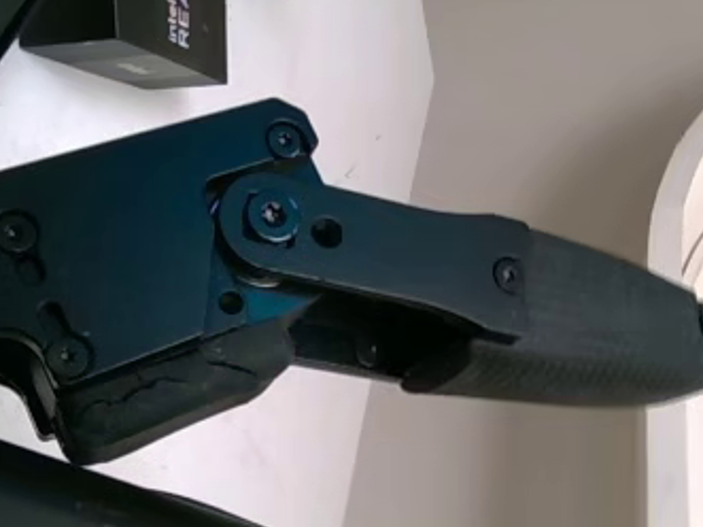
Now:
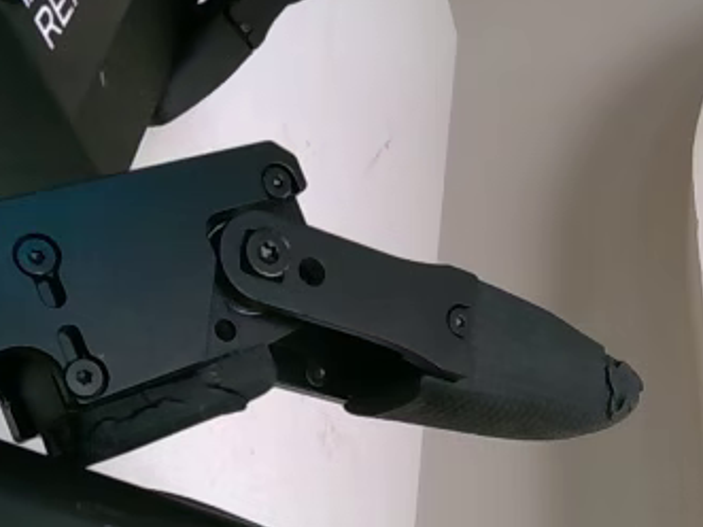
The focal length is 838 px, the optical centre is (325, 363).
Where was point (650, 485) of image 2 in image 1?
out of view
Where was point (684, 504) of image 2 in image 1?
out of view
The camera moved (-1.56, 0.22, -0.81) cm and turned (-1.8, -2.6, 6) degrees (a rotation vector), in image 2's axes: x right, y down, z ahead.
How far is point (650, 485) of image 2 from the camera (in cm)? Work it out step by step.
Match in image 1: out of view, so can't triangulate
Estimated depth ≈ 67.6 cm
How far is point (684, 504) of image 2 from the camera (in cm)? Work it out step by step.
Match in image 1: out of view, so can't triangulate
Estimated depth ≈ 65.8 cm
